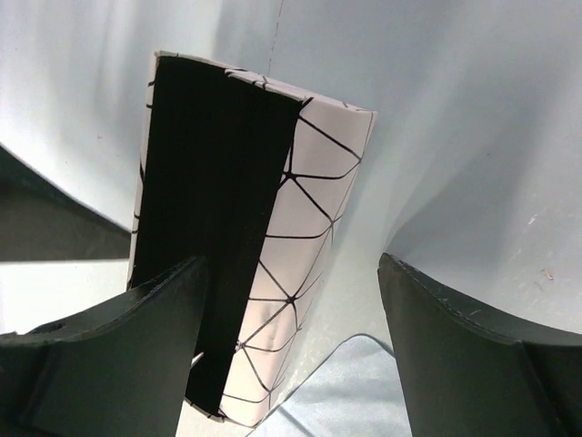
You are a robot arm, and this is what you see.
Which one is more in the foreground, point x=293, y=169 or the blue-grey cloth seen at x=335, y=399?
Point x=293, y=169 is nearer the lens.
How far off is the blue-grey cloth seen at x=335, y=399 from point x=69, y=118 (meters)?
I get 0.217m.
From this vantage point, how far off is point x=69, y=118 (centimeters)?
Point x=69, y=118 sits about 21.1cm away.
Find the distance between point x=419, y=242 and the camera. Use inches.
About 5.6in from the camera.
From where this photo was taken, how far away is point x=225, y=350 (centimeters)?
I'd estimate 15.7cm.
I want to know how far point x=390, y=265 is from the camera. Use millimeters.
Approximately 133mm.
